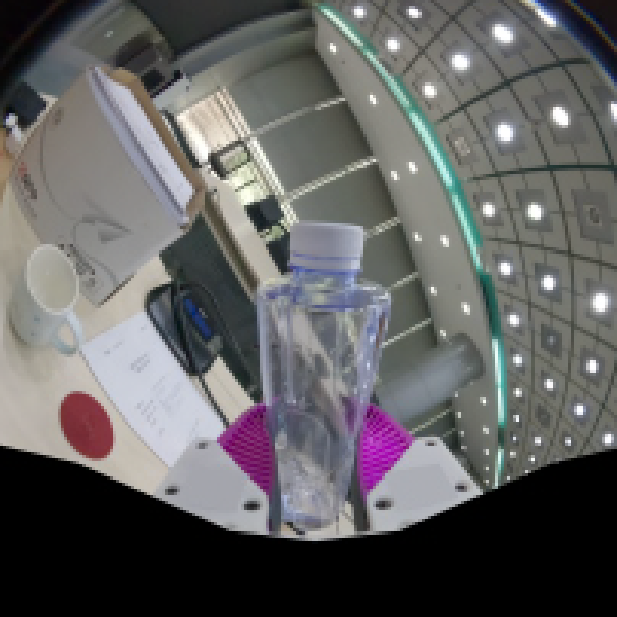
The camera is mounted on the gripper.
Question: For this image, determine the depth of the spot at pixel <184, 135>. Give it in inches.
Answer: 146.1 inches

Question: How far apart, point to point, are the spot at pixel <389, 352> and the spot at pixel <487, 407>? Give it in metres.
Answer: 2.898 metres

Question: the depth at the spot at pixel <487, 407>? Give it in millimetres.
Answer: 4330 millimetres

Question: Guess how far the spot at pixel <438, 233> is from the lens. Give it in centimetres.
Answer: 376.8 centimetres

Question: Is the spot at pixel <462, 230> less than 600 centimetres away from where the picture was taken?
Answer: yes

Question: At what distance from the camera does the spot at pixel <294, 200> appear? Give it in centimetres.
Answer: 464.8 centimetres

